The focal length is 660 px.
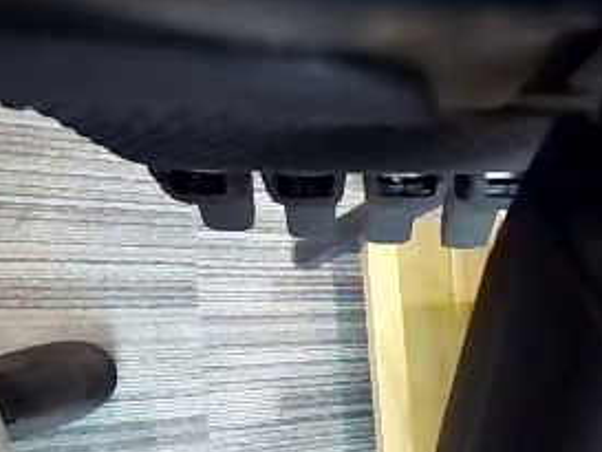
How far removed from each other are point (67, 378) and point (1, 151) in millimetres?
187

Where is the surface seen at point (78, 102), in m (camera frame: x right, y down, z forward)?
(-0.022, -0.012, 0.070)

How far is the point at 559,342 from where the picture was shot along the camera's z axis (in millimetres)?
47

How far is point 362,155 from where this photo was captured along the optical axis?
0.07m

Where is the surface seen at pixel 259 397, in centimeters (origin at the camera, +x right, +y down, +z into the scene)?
(-3.8, 15.6, 58.8)

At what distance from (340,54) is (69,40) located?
23 mm

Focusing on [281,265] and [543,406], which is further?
[281,265]

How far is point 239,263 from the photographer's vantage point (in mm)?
606

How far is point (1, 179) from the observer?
54.8 cm

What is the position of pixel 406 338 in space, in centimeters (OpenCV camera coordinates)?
(8.9, 9.5, 53.9)

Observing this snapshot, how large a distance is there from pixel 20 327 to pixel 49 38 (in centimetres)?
52.0

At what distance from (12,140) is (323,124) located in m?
0.55

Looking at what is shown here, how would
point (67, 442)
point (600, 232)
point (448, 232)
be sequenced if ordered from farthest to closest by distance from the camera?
point (67, 442), point (448, 232), point (600, 232)

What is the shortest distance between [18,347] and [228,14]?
53.2cm

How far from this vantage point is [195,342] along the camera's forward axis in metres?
0.58

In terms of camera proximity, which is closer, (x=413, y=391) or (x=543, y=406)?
(x=543, y=406)

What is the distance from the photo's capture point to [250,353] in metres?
0.59

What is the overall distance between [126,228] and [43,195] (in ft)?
0.22

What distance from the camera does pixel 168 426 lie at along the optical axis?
55.4 cm

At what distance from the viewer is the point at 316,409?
60.5 centimetres

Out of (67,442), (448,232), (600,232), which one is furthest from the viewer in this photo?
(67,442)

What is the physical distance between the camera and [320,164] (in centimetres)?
7.6
